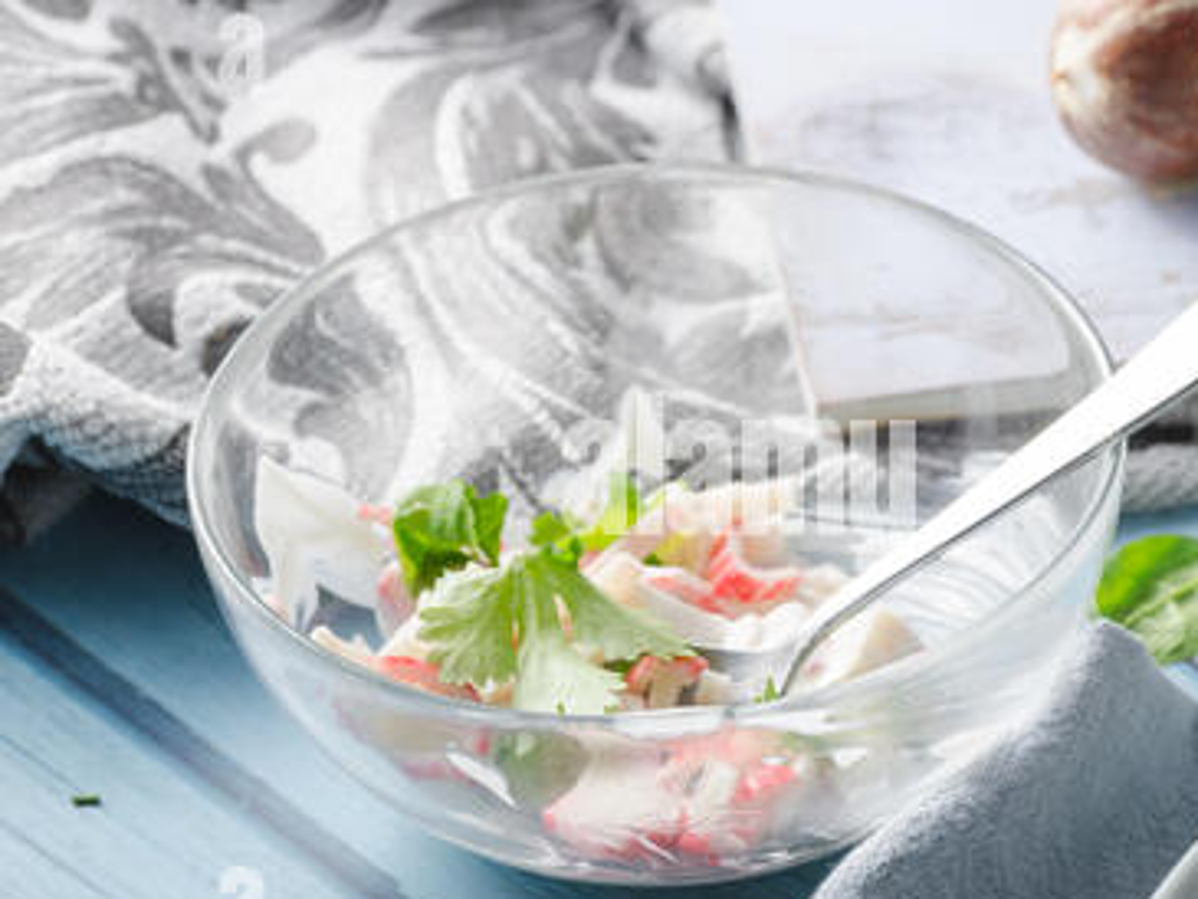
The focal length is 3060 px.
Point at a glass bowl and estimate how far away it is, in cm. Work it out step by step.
Position in the image: (733, 398)
Edge pixels: (195, 490), (1120, 477)
Apparent span = √((1120 − 195)² + (490 − 477)²) = 925 px
Actual span ≈ 19.6 cm
Depth = focal length × actual span / apparent span = 3060 × 19.6 / 925 = 64.8 cm
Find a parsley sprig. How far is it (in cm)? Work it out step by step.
Position in the image: (520, 605)
Edge pixels: (395, 516), (621, 680)
Apparent span = √((621 − 395)² + (680 − 516)²) = 279 px
Actual span ≈ 5.1 cm
Depth = focal length × actual span / apparent span = 3060 × 5.1 / 279 = 55.9 cm
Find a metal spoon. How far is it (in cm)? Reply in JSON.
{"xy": [1015, 480], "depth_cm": 56.6}
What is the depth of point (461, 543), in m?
0.586
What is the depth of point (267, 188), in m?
0.734
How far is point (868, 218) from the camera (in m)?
0.658
